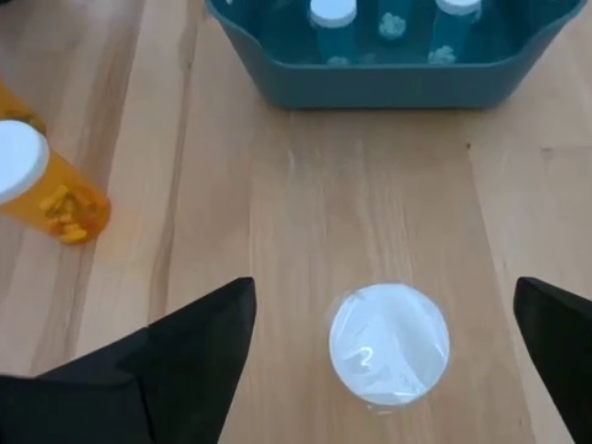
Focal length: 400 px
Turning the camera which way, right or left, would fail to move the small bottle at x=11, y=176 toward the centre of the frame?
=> right
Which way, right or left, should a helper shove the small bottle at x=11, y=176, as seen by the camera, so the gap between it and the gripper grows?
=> left
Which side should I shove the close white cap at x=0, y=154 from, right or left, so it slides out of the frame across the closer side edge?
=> right
